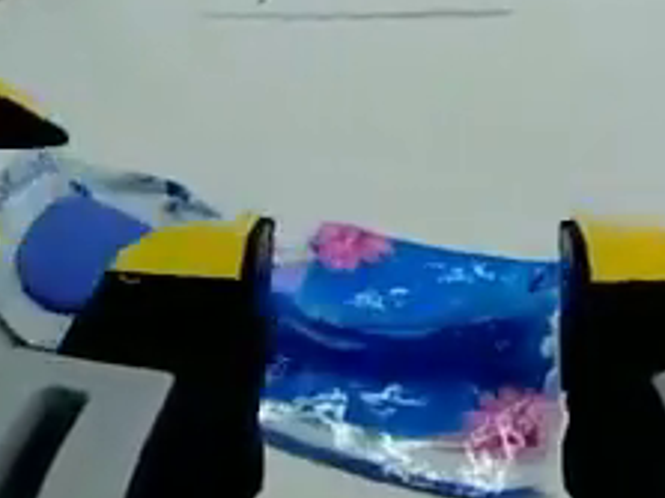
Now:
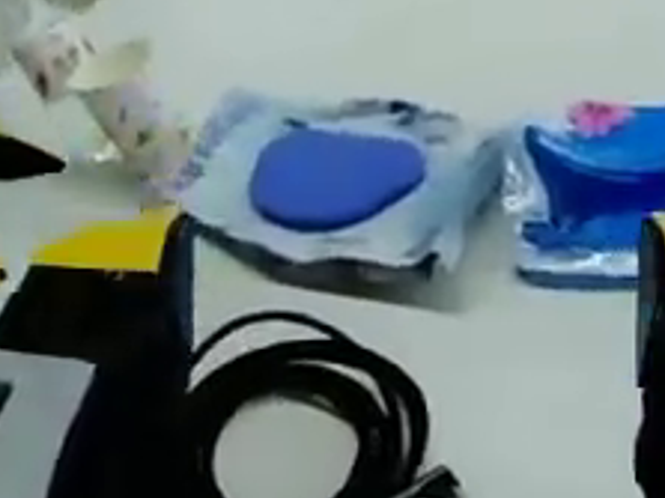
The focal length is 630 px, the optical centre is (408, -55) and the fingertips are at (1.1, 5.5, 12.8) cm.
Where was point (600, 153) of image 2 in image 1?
[332, 301]
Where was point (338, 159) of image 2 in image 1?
[96, 240]
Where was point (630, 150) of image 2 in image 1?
[363, 305]
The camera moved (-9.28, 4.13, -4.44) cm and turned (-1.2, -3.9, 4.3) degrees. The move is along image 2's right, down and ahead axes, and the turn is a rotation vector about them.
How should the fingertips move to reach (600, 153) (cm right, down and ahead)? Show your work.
Same point in image 1: (332, 301)
Lens distortion: too large to triangulate
Depth by eye ≈ 25.4 cm
Right of the camera ≈ 8.4 cm
Down from the camera ≈ 9.0 cm
Offset = (right, down, depth) - fingertips = (8.4, 9.0, 25.4) - (1.1, 5.5, 12.8) = (7.3, 3.5, 12.6) cm
Between the fingers? no
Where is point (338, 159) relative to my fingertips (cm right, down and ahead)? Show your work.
Same point in image 1: (96, 240)
Lens distortion: too large to triangulate
Depth by eye ≈ 33.4 cm
Right of the camera ≈ -3.9 cm
Down from the camera ≈ 11.9 cm
Offset = (right, down, depth) - fingertips = (-3.9, 11.9, 33.4) - (1.1, 5.5, 12.8) = (-5.0, 6.4, 20.6) cm
Between the fingers? no
